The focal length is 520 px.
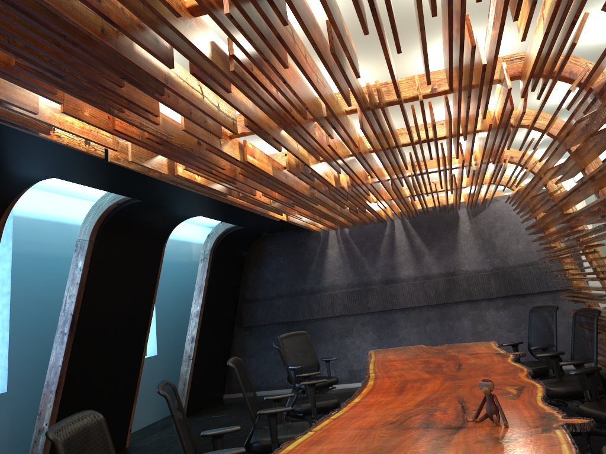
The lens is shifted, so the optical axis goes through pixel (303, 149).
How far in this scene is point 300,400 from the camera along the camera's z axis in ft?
19.3

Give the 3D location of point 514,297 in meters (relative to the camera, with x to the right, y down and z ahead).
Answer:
(3.78, 2.64, 9.27)

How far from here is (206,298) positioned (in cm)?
921

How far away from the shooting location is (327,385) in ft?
23.2

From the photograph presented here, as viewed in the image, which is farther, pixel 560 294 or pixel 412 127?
pixel 560 294

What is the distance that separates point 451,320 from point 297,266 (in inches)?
122

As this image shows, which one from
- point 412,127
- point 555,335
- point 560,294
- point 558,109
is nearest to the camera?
point 558,109

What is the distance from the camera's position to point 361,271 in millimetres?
10105

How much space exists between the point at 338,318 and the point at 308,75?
792 cm

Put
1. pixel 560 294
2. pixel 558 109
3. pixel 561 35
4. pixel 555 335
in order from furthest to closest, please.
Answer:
pixel 560 294
pixel 555 335
pixel 558 109
pixel 561 35

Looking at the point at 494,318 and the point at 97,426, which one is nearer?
the point at 97,426

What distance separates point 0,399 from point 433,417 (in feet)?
17.0

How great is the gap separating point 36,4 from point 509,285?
30.1 ft

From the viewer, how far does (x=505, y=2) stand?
8.26ft

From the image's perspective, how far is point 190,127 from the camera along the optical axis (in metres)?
3.80

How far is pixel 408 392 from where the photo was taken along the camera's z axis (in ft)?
14.2

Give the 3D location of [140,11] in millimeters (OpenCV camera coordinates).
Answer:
(-701, -595, 2241)

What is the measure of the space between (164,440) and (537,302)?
6.52 meters

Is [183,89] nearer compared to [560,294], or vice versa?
[183,89]

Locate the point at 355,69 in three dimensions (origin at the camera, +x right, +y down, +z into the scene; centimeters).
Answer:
(31, -47, 305)

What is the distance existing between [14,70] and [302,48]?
4.99ft

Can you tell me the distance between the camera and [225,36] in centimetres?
379

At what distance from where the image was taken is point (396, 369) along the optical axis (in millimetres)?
5666
